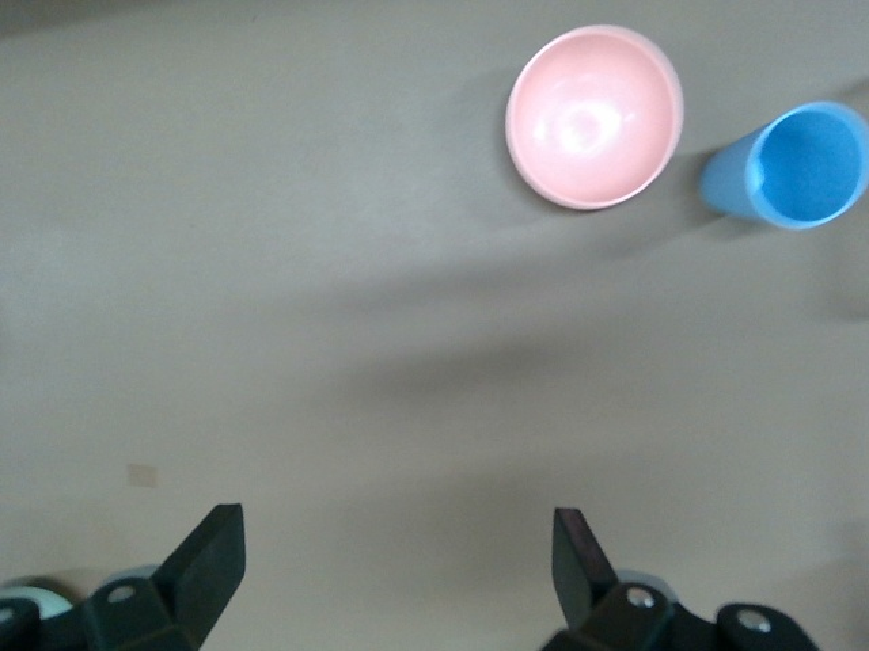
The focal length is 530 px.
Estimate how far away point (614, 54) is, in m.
0.42
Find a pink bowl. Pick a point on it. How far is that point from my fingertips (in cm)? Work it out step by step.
Where the fingertips would meet: pixel (403, 518), depth ≈ 16.4 cm
Pink bowl: pixel (595, 101), depth ≈ 44.5 cm
Forward = object depth - fingertip depth = 44.5 - 16.4 = 28.1 cm
Right of the fingertips ≈ 14.5 cm
Down from the fingertips ≈ -25.3 cm
Distance = √(forward² + right² + down²) = √(28.1² + 14.5² + (-25.3)²) = 40.5 cm
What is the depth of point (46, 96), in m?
0.47
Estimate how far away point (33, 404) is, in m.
0.52
